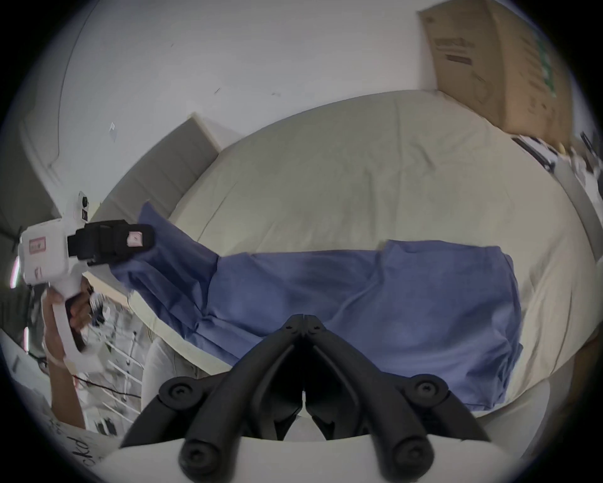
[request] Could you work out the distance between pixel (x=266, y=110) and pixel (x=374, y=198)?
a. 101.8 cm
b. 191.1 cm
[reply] a
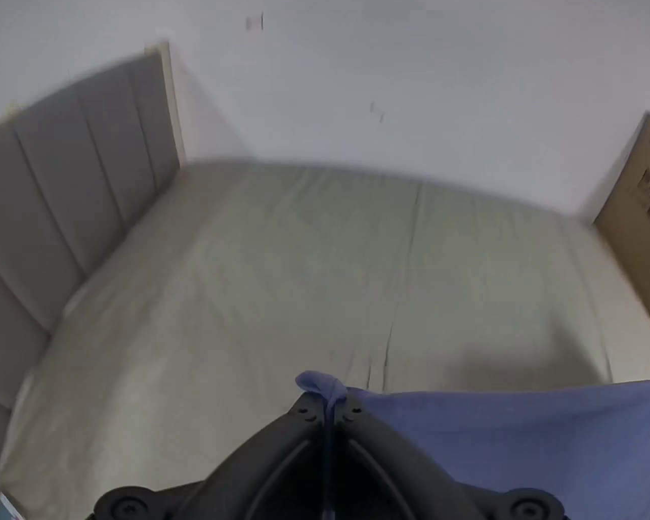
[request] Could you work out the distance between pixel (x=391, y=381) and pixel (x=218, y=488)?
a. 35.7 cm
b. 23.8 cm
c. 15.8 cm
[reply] a
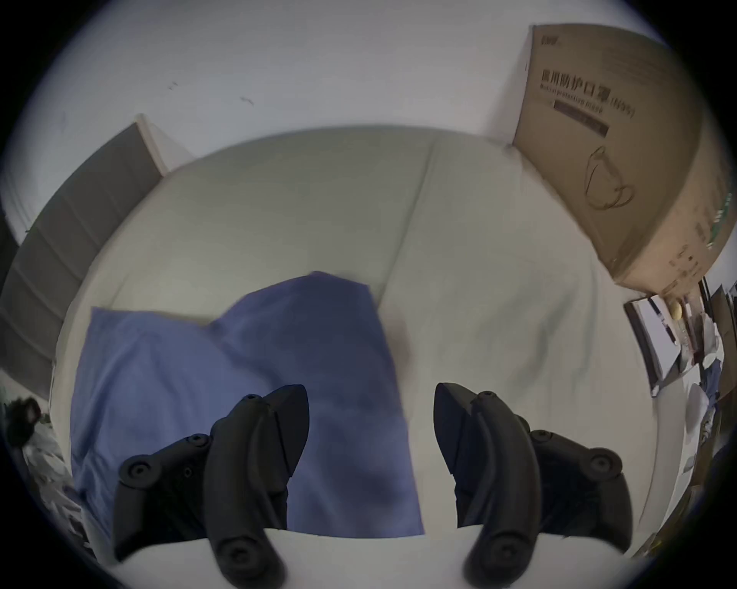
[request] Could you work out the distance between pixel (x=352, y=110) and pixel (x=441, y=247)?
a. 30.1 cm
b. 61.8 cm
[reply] b
